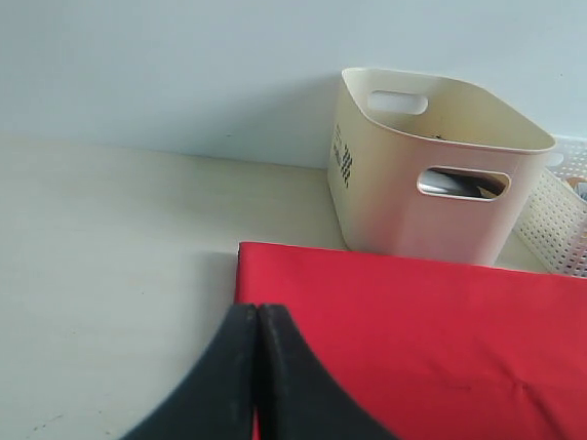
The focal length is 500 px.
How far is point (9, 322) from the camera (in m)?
0.383
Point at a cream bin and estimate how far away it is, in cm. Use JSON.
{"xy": [414, 207], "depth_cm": 46.2}
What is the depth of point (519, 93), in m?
0.635
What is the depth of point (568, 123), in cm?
65.4
